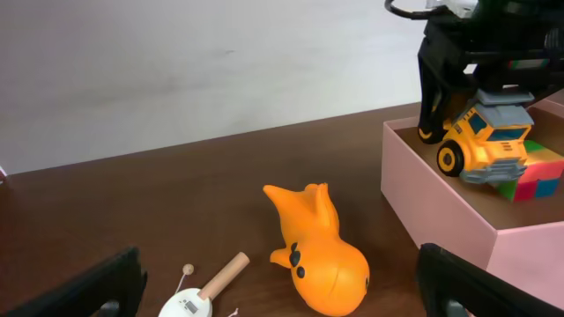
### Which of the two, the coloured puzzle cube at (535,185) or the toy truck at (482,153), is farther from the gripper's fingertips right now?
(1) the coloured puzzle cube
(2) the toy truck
(1) the coloured puzzle cube

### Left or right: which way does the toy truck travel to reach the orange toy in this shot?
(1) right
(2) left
(2) left

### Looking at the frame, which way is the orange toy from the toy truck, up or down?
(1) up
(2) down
(2) down

